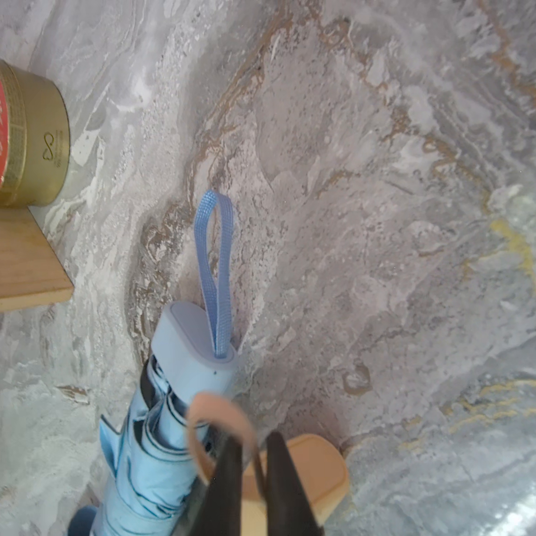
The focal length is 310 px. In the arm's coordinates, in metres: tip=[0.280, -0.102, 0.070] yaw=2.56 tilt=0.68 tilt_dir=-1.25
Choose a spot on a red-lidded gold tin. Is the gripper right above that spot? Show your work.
Red-lidded gold tin: pixel (12, 111)
Spot straight below the gripper: (322, 384)
Offset right in the picture ≈ -0.199 m
Offset up in the picture ≈ 0.143 m
Picture right, in the arm's axes = (cos(yaw), sin(yaw)) = (cos(2.56), sin(2.56)) = (-0.836, 0.549)
Picture up, in the arm's axes = (-sin(yaw), cos(yaw)) = (-0.549, -0.836)
Move = offset right · picture right + offset up · picture up = -0.199 · (-0.836, 0.549) + 0.143 · (-0.549, -0.836) = (0.088, -0.229) m
Target = tip + move = (0.280, -0.102) + (0.088, -0.229) = (0.368, -0.331) m
Distance to move = √(0.088² + (-0.229)²) = 0.245 m
Lined up (within 0.02 m)? 0.245 ≥ 0.02, so no
